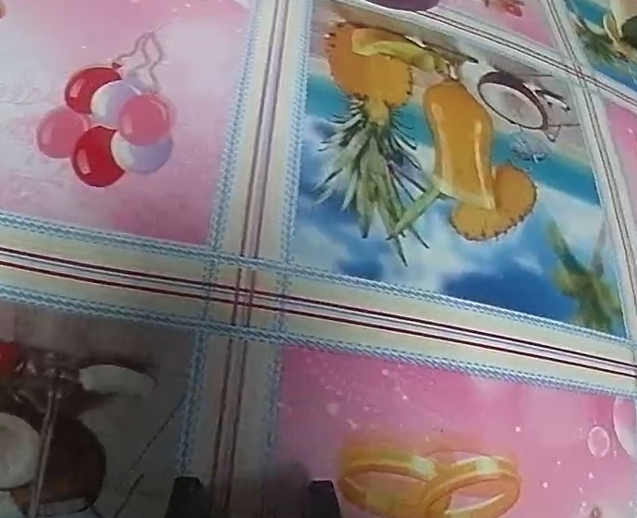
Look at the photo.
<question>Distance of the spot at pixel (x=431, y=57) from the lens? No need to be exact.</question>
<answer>Around 22 centimetres.</answer>
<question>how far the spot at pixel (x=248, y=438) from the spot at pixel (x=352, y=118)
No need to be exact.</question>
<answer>Estimated: 11 centimetres.</answer>
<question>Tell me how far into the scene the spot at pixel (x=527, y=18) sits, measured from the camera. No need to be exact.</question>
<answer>26 centimetres.</answer>
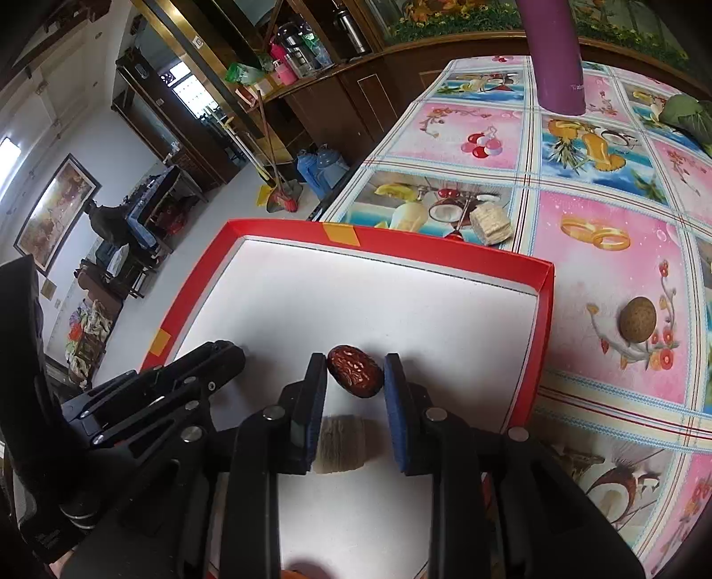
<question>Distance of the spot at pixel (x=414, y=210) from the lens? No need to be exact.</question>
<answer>Around 20 centimetres.</answer>
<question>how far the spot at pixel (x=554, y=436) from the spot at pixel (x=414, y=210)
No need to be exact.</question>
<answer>Estimated: 17 centimetres.</answer>
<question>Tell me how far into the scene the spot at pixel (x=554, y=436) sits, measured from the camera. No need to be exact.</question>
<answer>9 centimetres.</answer>
